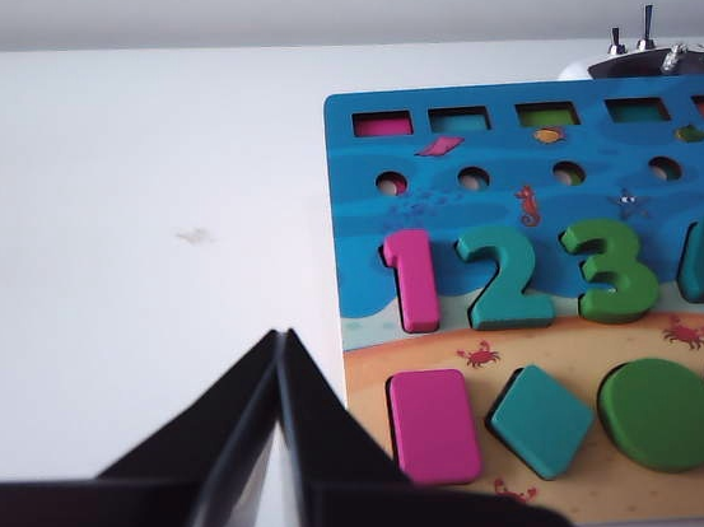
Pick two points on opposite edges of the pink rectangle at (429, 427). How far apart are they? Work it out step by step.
Physical size ≈ 2.4 cm
Edge pixels: (391, 433), (474, 421)
Apparent size = √((474 - 391)² + (433 - 421)²) = 84 px
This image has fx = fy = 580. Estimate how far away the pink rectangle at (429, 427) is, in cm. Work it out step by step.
Depth = focal length · physical size / apparent size = 580 · 2.4 / 84 = 16.6 cm
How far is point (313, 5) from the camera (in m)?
0.47
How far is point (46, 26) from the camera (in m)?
0.47
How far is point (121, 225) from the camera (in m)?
0.29
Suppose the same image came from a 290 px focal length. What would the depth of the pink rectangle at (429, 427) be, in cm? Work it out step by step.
Depth = focal length · physical size / apparent size = 290 · 2.4 / 84 = 8.3 cm
